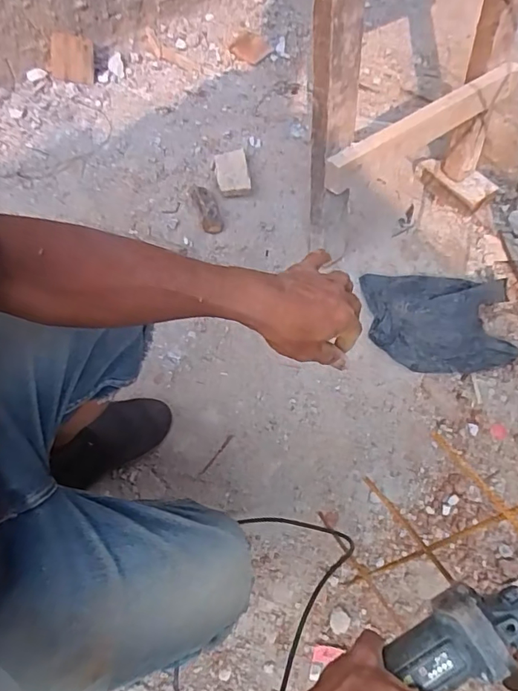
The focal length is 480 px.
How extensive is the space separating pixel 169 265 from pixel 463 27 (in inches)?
57.48

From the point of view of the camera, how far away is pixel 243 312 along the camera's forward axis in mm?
400

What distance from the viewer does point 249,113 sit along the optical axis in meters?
1.166

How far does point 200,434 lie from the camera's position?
2.656 ft

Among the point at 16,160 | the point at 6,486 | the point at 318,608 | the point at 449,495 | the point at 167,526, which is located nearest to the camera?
the point at 6,486

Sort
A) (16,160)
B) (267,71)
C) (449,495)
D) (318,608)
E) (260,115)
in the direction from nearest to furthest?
1. (318,608)
2. (449,495)
3. (16,160)
4. (260,115)
5. (267,71)

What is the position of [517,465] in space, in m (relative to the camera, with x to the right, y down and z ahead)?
(0.454, 0.211, 0.845)

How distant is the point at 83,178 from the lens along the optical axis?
103.4 cm

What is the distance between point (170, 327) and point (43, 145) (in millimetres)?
525

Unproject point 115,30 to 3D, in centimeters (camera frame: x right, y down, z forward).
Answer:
(-34.8, -76.1, 118.3)

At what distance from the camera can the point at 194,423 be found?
0.816 metres

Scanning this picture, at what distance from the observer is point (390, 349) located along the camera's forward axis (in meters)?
0.897

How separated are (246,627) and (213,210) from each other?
0.736 metres

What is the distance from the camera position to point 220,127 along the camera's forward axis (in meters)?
1.129

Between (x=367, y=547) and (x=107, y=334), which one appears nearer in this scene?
(x=107, y=334)

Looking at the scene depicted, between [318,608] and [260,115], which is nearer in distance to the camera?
[318,608]

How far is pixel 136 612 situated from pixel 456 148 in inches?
40.92

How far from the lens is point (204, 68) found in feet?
4.107

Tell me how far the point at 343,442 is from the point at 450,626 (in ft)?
1.344

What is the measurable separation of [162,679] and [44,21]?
1292mm

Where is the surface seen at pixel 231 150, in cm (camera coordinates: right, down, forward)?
(-6.2, -43.3, 107.9)

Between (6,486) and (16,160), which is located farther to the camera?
(16,160)

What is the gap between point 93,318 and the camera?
399 millimetres
